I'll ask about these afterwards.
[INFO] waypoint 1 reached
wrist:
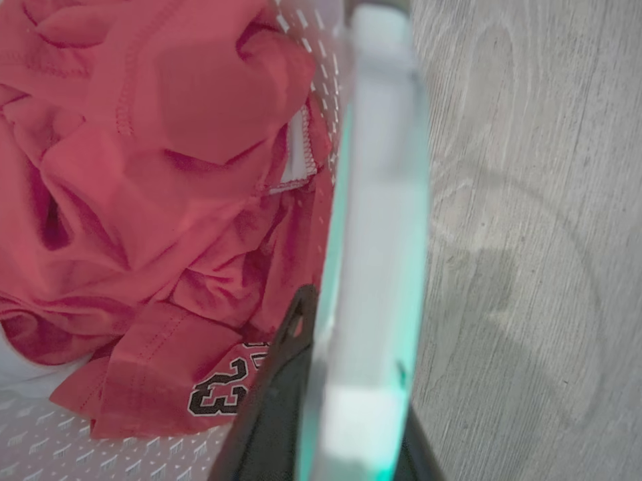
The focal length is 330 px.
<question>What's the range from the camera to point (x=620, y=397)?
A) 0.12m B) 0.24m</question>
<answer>B</answer>
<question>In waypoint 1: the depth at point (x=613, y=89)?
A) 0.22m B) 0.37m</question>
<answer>A</answer>
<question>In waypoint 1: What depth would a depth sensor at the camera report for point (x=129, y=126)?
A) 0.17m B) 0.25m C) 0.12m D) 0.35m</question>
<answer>C</answer>
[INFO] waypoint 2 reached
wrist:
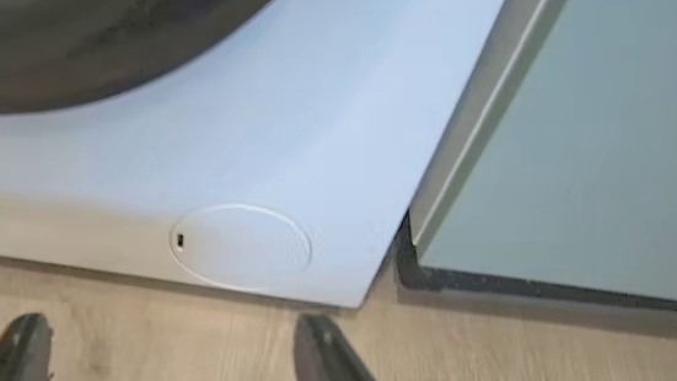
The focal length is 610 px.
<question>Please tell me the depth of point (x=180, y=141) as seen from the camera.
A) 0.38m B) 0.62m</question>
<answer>A</answer>
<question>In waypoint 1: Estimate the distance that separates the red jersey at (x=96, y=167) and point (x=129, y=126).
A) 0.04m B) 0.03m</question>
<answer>A</answer>
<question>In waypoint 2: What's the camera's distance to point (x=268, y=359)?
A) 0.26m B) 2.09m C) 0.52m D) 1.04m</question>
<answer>C</answer>
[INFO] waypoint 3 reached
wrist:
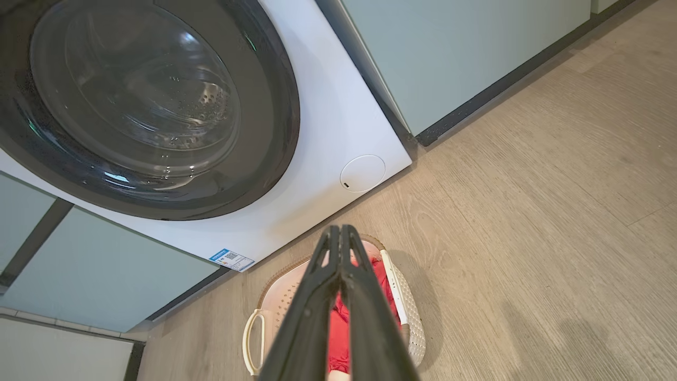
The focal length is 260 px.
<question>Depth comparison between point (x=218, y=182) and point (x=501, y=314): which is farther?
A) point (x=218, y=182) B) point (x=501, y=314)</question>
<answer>A</answer>
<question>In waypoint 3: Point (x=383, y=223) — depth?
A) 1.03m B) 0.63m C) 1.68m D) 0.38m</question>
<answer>B</answer>
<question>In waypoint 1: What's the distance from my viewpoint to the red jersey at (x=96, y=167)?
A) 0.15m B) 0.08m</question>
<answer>A</answer>
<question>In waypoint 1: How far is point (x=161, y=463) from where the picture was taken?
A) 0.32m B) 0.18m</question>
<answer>B</answer>
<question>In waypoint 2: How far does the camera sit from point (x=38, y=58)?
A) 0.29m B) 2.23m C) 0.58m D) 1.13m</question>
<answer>A</answer>
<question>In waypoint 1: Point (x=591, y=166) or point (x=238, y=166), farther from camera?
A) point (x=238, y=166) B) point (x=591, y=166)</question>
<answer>B</answer>
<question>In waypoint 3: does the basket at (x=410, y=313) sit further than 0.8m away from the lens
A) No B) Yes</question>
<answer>A</answer>
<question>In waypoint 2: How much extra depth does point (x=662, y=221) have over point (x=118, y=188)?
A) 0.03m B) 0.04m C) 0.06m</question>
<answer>C</answer>
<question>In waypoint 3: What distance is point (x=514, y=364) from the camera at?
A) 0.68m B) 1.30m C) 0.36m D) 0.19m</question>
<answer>C</answer>
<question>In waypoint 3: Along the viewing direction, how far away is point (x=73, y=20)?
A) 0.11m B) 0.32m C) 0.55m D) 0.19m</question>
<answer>B</answer>
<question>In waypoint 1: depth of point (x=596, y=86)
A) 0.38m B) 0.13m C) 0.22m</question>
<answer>C</answer>
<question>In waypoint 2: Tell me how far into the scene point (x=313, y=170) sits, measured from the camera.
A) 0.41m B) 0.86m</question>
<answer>A</answer>
